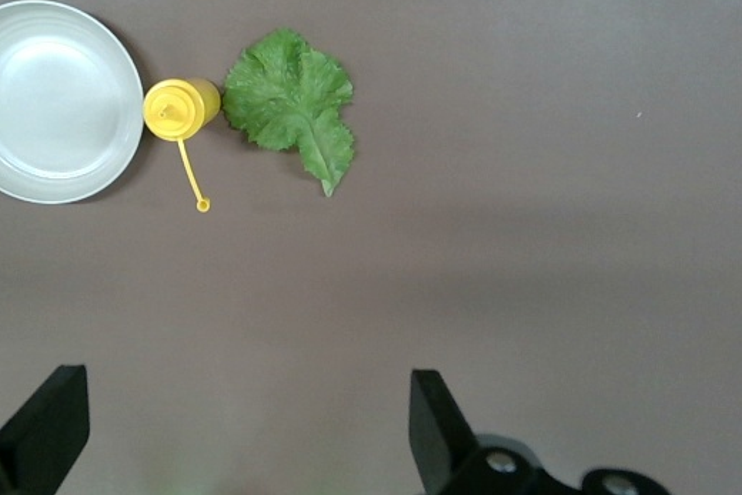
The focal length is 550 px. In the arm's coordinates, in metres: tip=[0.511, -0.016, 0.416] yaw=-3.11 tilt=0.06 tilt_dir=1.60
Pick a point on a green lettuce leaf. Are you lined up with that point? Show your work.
Green lettuce leaf: pixel (290, 104)
Where the gripper would land: (275, 166)
Error right in the image ≈ 0.015 m
Error up in the image ≈ 0.066 m
Image right, in the arm's axes = (cos(yaw), sin(yaw)) = (cos(-3.11), sin(-3.11)) = (-1.000, -0.032)
Image up, in the arm's axes = (-sin(yaw), cos(yaw)) = (0.032, -1.000)
Move = error right · image right + error up · image up = 0.015 · (-1.000, -0.032) + 0.066 · (0.032, -1.000) = (-0.013, -0.066) m
New position = tip + move = (0.511, -0.016) + (-0.013, -0.066) = (0.498, -0.082) m
Length of the move = √((-0.013)² + (-0.066)²) = 0.067 m
Lined up (within 0.02 m)? 0.067 ≥ 0.02, so no
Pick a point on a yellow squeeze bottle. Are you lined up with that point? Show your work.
Yellow squeeze bottle: pixel (180, 107)
Where the gripper would land: (275, 166)
Error right in the image ≈ -0.069 m
Error up in the image ≈ 0.069 m
Image right, in the arm's axes = (cos(yaw), sin(yaw)) = (cos(-3.11), sin(-3.11)) = (-1.000, -0.032)
Image up, in the arm's axes = (-sin(yaw), cos(yaw)) = (0.032, -1.000)
Move = error right · image right + error up · image up = -0.069 · (-1.000, -0.032) + 0.069 · (0.032, -1.000) = (0.071, -0.067) m
New position = tip + move = (0.511, -0.016) + (0.071, -0.067) = (0.582, -0.083) m
Length of the move = √(0.071² + (-0.067)²) = 0.098 m
Lined up (within 0.02 m)? 0.098 ≥ 0.02, so no
